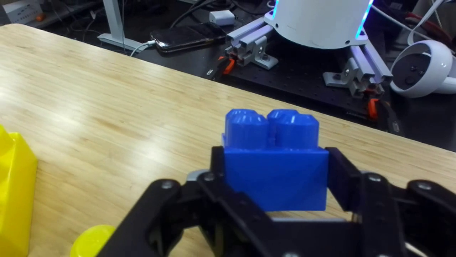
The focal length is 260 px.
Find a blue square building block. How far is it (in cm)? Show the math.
Location: (276, 179)
Opposite edges: (224, 160), (327, 160)
Span in the image = 327 - 224 = 103 px
Actual span ≈ 6.0 cm
Distance = focal length * actual span / span in the image = 260 * 6.0 / 103 = 15.1 cm
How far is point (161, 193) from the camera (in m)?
0.108
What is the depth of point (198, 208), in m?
0.116
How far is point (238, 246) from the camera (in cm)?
8.5
